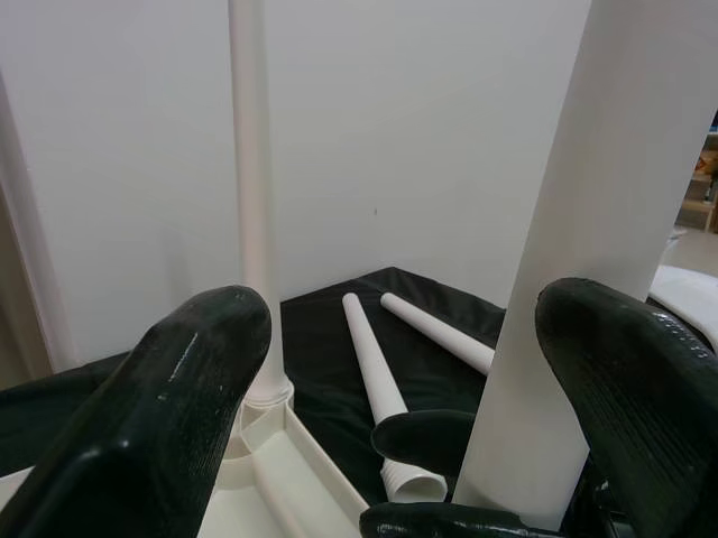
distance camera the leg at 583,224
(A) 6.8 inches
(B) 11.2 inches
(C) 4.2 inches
C
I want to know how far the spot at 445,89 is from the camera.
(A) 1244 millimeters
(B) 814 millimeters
B
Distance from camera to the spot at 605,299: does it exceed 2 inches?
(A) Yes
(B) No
A
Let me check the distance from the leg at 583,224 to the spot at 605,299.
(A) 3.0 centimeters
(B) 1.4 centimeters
A
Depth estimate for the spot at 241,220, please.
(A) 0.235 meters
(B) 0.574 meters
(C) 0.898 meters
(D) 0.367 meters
D
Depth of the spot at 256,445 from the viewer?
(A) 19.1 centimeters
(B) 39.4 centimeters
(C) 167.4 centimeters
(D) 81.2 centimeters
B
